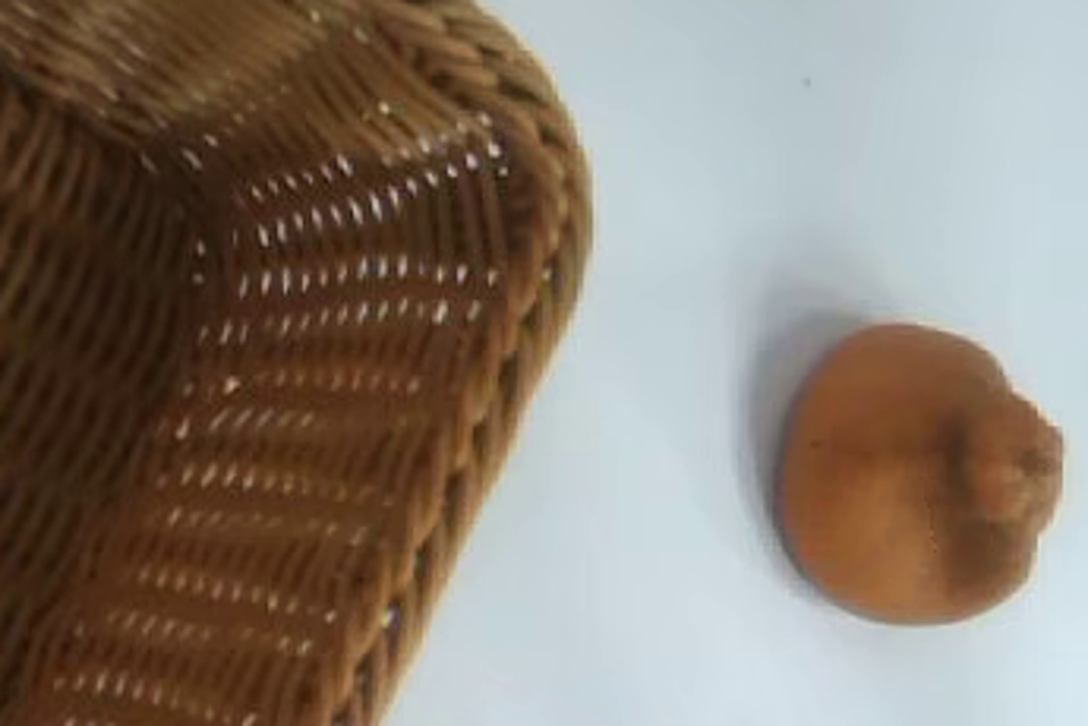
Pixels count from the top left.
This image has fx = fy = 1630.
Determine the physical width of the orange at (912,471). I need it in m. about 0.077 m
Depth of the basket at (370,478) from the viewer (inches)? about 11.8 in
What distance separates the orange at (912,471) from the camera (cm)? about 44.1 cm
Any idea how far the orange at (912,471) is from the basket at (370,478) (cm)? about 19.9 cm
